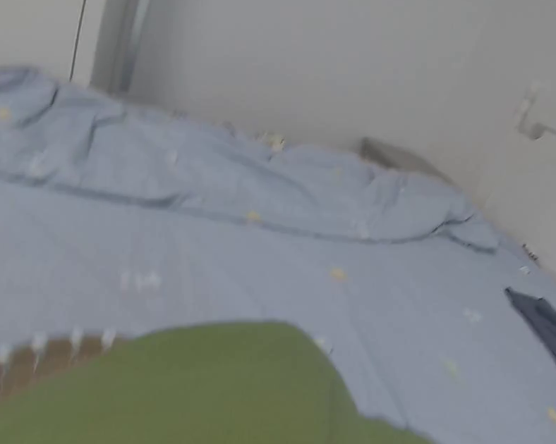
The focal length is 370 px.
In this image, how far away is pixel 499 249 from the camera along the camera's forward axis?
43.21 inches

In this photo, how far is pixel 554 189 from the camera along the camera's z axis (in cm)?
114.7

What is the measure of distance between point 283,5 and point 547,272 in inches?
58.12

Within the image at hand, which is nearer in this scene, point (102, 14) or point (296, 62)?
point (102, 14)

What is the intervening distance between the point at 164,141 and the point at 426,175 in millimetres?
876

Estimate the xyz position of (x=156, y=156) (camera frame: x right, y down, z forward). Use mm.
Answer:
(-224, -123, 655)

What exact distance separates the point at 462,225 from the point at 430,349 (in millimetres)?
626

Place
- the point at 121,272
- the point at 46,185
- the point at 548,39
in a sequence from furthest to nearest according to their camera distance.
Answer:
1. the point at 548,39
2. the point at 46,185
3. the point at 121,272

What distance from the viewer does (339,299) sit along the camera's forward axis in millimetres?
547

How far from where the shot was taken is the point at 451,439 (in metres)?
0.370

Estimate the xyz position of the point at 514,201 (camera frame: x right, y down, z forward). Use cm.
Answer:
(95.0, -9.9, 131.7)

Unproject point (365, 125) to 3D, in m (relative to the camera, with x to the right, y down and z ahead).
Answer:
(0.449, -0.499, 1.831)

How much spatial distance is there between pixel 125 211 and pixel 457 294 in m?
0.662

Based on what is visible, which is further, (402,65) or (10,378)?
(402,65)

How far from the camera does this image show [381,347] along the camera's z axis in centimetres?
47.9

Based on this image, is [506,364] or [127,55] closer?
[506,364]

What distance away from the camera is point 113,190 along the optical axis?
564mm

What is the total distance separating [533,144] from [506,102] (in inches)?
11.21

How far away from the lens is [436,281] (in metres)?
0.726

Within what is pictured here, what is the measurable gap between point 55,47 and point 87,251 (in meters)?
0.785

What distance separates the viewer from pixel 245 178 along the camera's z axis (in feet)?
2.329

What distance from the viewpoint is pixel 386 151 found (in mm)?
1704

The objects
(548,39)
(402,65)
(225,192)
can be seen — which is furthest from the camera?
(402,65)
